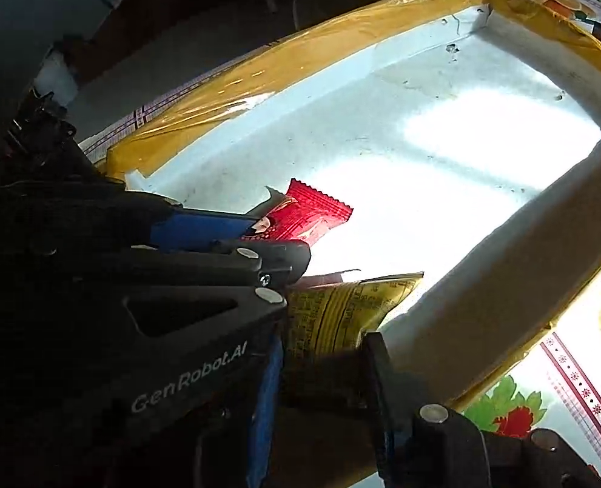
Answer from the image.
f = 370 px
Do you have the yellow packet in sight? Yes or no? yes
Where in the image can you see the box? (265, 79)
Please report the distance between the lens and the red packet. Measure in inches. 6.4
